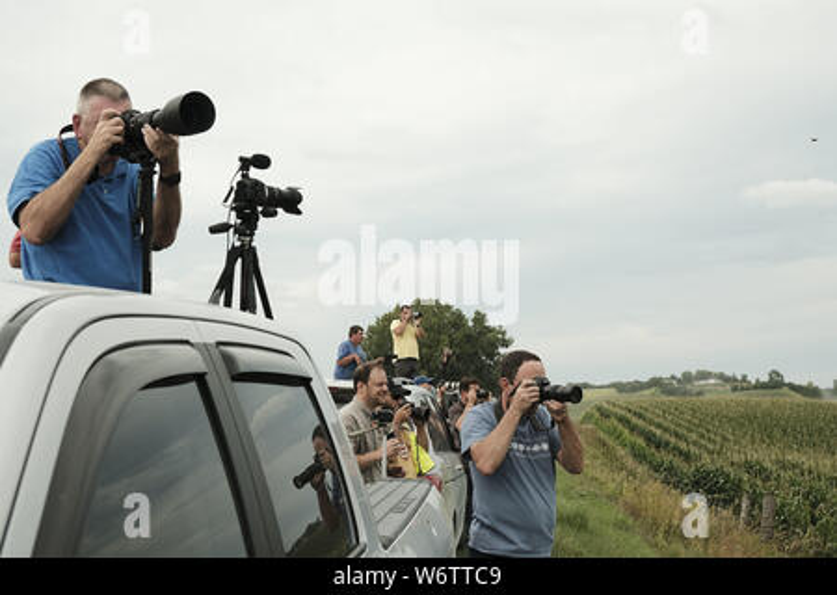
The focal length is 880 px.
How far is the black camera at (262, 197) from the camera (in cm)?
409.8
